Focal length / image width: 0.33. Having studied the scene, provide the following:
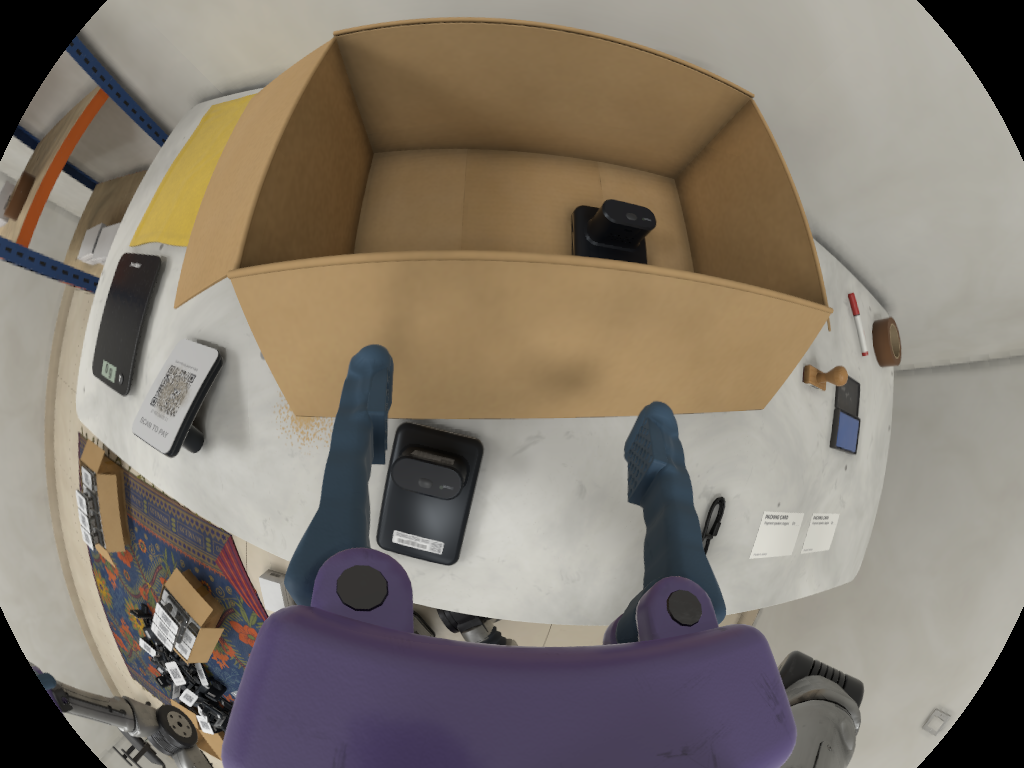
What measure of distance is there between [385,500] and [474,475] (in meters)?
0.093

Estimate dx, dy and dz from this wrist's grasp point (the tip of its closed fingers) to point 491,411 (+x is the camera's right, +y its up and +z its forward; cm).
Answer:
(-1.7, -1.1, 9.7)

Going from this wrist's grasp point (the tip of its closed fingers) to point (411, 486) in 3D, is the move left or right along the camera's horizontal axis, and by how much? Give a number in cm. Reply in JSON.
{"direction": "left", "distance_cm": 8.5}

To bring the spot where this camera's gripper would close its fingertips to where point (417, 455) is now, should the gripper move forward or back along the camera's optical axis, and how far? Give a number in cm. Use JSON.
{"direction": "forward", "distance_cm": 13.7}

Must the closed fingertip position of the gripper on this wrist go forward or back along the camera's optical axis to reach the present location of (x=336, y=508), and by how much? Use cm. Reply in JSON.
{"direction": "back", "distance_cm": 7.4}

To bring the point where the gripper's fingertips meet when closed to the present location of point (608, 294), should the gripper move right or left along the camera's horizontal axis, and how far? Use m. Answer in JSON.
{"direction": "right", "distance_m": 0.049}

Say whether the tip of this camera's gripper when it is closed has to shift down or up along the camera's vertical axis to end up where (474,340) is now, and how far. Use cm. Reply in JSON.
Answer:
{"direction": "up", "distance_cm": 3.2}

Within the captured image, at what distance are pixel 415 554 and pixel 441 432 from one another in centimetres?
13.1

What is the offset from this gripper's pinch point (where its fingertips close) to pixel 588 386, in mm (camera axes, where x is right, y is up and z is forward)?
(49, 6, 86)

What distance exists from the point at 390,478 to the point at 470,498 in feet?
0.265

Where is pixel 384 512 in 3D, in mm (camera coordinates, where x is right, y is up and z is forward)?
(-127, -128, 301)

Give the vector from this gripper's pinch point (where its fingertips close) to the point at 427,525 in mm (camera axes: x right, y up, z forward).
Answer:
(-86, -132, 170)

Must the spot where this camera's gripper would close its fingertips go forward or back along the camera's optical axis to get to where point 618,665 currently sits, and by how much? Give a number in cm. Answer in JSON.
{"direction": "back", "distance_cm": 10.2}

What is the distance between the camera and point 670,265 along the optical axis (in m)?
0.372

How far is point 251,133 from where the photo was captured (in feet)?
0.530

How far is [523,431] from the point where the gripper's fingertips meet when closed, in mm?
211

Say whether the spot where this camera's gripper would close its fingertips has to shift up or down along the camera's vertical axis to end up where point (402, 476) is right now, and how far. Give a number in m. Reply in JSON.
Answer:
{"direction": "down", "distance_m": 0.069}

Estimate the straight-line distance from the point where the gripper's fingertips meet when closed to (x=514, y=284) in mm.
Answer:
63

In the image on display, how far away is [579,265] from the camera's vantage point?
0.155 meters

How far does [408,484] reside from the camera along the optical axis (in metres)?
0.260
